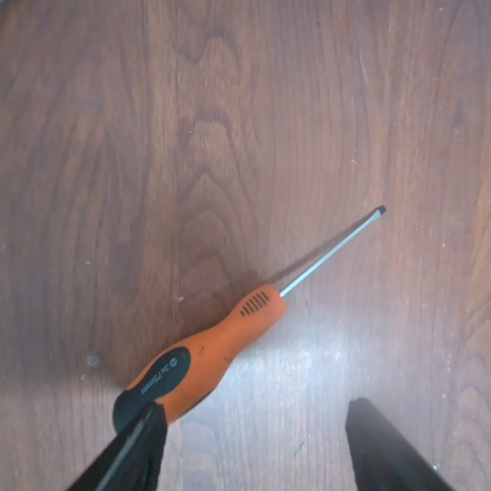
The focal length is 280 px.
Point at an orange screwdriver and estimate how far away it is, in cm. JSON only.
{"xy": [179, 379], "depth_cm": 10.8}
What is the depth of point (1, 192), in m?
0.110
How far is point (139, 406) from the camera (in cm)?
10.5
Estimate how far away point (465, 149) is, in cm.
15.8
